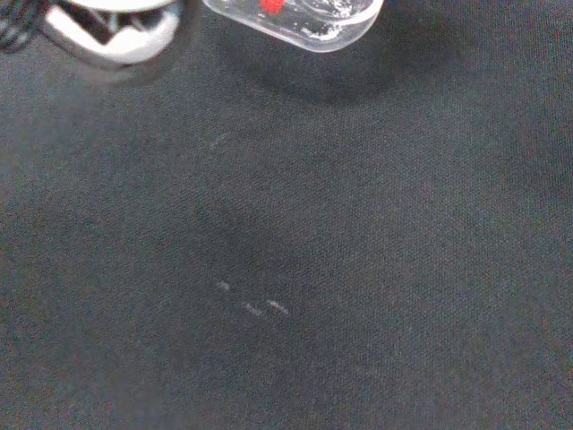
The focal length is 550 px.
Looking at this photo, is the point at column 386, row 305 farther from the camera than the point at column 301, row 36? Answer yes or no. no
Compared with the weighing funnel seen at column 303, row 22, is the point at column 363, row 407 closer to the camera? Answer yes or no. yes
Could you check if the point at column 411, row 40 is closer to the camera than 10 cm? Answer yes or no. no
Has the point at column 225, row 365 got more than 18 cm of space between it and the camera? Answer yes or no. no
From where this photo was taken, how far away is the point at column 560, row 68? 16.5 cm
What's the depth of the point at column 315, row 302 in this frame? 14.1 cm
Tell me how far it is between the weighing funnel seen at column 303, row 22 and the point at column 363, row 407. 11.2 cm
